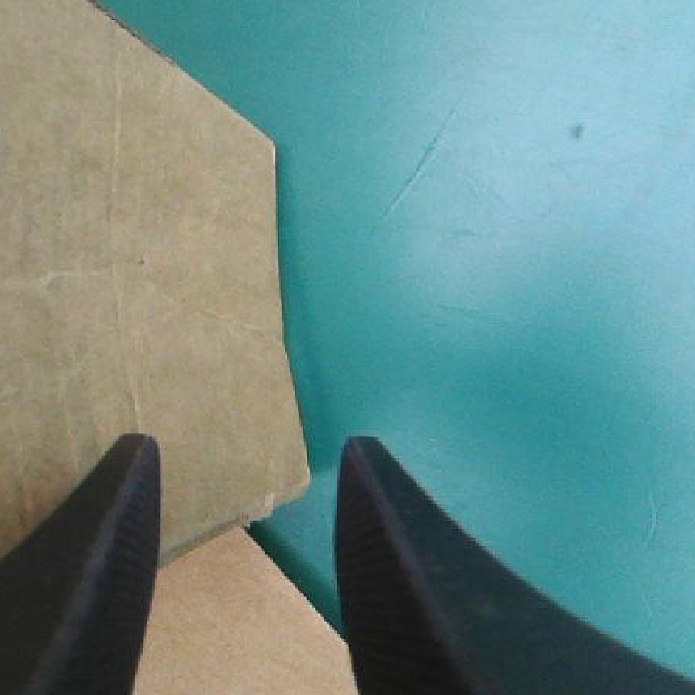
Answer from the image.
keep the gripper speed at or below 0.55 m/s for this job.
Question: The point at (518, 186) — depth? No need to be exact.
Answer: approx. 210 mm

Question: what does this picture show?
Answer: it shows two dark gripper fingers in front of some brown cardboard and a shiny teal surface.

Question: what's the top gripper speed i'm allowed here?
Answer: the top gripper speed is 0.55 m/s.

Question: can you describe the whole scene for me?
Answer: a creased piece of brown cardboard takes up the left side, with another brown piece below it near the bottom. the rest is a smooth teal surface with some scratches, a small dark spot and pale glare toward the upper right. two dark, ridged gripper fingers reach in from the bottom edge.

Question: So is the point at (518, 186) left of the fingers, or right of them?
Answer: right

